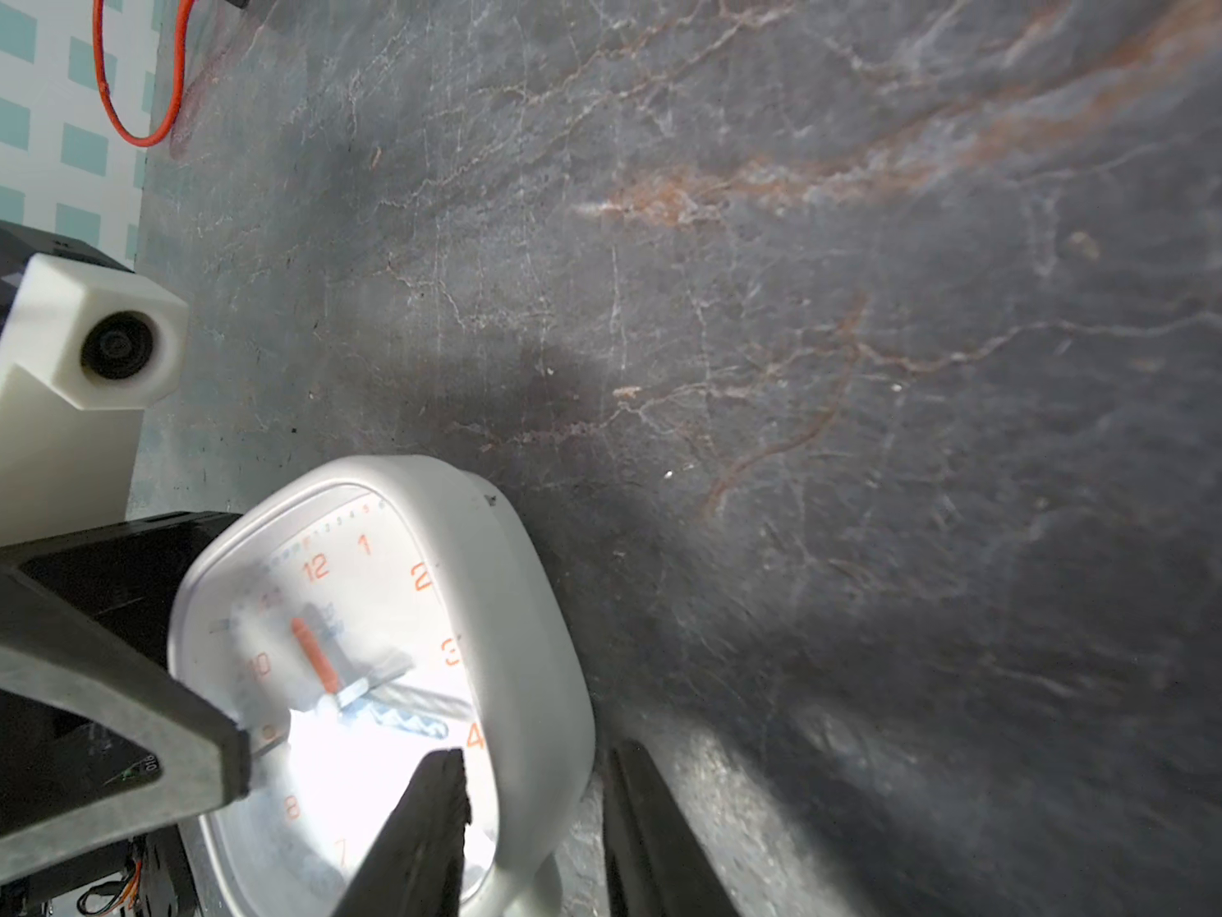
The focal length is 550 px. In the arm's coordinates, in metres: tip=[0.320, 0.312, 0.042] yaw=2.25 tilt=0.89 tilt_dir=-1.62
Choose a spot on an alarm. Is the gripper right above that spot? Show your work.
Alarm: pixel (372, 651)
Going straight down, the gripper lands at: (550, 786)
Gap right in the picture ≈ -0.051 m
Gap up in the picture ≈ 0.015 m
Picture right, in the arm's axes = (cos(yaw), sin(yaw)) = (cos(2.25), sin(2.25)) = (-0.628, 0.778)
Picture up, in the arm's axes = (-sin(yaw), cos(yaw)) = (-0.778, -0.628)
Move = gap right · picture right + gap up · picture up = -0.051 · (-0.628, 0.778) + 0.015 · (-0.778, -0.628) = (0.020, -0.049) m
Target = tip + move = (0.320, 0.312) + (0.020, -0.049) = (0.340, 0.263) m
Distance to move = √(0.020² + (-0.049)²) = 0.053 m
Lined up (within 0.02 m)? 0.053 ≥ 0.02, so no
